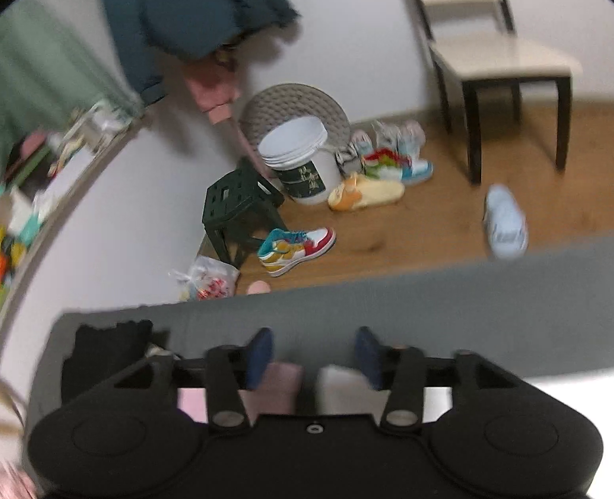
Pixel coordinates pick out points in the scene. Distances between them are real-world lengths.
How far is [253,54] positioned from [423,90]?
2.516 ft

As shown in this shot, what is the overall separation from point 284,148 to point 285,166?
6.5 cm

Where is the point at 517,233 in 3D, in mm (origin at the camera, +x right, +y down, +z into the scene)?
(579, -55, 671)

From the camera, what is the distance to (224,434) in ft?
0.168

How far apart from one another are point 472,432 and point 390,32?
4.374 ft

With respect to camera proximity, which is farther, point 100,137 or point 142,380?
point 100,137

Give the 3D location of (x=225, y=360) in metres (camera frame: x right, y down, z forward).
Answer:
(-0.026, 0.034, 0.086)

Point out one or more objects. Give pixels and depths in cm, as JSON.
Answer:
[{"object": "chair", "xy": [504, 56], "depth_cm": 58.3}, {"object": "stool", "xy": [239, 211], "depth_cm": 99.1}, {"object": "bucket", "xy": [303, 164], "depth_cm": 102.8}]

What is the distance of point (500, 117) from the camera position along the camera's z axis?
3.471 ft

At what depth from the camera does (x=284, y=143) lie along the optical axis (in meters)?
1.041

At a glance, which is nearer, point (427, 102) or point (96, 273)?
point (96, 273)

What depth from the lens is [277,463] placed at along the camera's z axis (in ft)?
0.144

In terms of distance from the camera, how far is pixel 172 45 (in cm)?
67.3

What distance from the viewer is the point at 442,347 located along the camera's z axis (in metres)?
0.179

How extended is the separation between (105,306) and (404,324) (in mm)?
865

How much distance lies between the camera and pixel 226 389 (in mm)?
68

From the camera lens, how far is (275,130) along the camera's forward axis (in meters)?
1.109

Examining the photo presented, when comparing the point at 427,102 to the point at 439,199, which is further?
the point at 427,102
